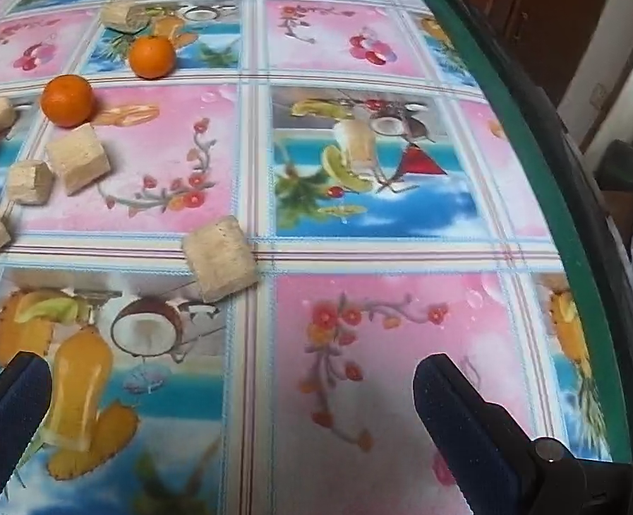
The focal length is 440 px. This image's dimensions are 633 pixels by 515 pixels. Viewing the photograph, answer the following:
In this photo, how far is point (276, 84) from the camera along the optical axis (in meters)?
0.281

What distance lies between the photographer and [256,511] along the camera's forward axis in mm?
144

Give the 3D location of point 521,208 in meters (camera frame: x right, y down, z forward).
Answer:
(0.131, -0.028, 0.250)

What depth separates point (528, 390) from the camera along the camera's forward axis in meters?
0.187

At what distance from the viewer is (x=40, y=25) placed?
0.309 m

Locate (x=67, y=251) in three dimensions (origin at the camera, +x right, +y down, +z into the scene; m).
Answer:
(-0.124, -0.002, 0.193)

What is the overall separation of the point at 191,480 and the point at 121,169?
170 millimetres

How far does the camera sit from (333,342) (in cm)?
19.0

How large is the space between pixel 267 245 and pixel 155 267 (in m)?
0.056

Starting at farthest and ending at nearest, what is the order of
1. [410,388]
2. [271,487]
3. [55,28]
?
[55,28]
[410,388]
[271,487]

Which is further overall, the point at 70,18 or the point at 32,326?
the point at 70,18

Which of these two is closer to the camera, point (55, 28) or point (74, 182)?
point (74, 182)

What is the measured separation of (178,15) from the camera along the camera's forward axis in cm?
32.7

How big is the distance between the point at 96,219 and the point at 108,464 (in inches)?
4.97

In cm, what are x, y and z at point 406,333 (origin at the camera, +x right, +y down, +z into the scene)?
(4.3, 3.5, 19.7)

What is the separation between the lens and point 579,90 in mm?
1315

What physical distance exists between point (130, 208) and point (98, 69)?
0.144 m

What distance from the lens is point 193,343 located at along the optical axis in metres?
0.180

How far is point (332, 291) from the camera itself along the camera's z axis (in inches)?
8.03

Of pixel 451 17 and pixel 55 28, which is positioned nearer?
pixel 55 28

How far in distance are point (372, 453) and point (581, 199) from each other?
215mm

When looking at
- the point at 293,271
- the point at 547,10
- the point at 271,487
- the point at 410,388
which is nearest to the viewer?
the point at 271,487

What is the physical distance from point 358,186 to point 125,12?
0.239 metres
